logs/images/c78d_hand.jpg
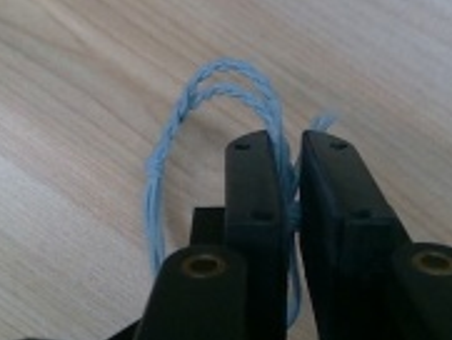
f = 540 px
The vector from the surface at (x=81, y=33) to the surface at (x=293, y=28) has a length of 61 mm.
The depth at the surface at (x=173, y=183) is 153 mm.
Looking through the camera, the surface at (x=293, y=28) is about 148 mm away.
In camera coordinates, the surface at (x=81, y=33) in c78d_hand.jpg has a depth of 154 mm.
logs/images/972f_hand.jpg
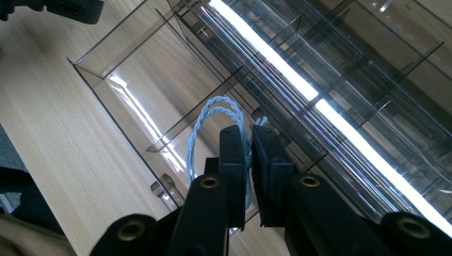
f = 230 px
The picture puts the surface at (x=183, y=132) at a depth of 234 mm.
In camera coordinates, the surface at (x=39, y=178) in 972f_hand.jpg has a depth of 244 mm.
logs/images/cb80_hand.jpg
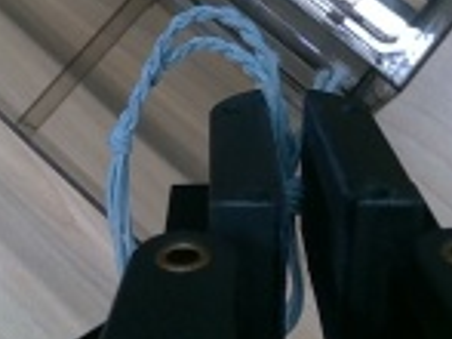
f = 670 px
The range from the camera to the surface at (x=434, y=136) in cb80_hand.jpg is 291 mm.
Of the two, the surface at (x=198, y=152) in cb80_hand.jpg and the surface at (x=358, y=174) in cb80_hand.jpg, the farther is the surface at (x=198, y=152) in cb80_hand.jpg.
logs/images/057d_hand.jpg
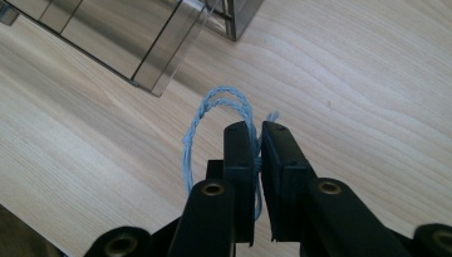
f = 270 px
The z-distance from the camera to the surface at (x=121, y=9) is 248 mm.
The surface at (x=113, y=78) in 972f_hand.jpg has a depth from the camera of 254 mm.
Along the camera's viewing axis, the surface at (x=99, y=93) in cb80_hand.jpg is 295 mm out.
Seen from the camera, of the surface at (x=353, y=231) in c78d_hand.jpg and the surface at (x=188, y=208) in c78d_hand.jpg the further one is the surface at (x=188, y=208) in c78d_hand.jpg.
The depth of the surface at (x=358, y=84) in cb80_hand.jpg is 194 mm.
